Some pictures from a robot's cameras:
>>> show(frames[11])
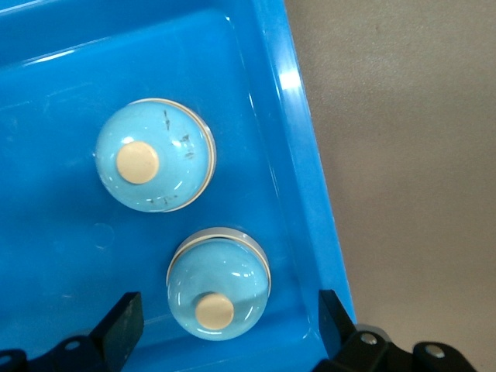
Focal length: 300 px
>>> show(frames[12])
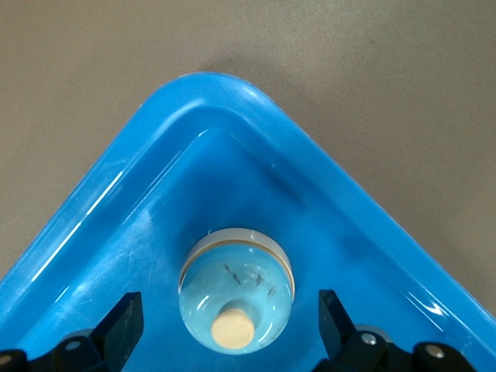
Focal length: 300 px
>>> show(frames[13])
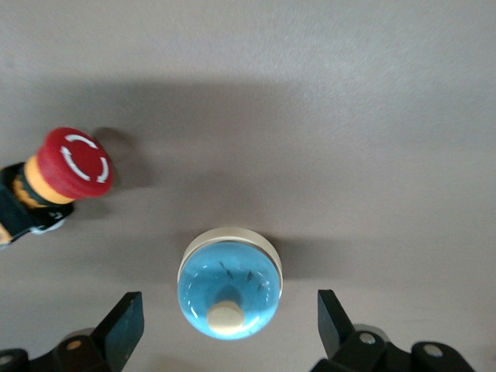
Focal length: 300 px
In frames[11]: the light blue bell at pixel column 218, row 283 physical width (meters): 0.057
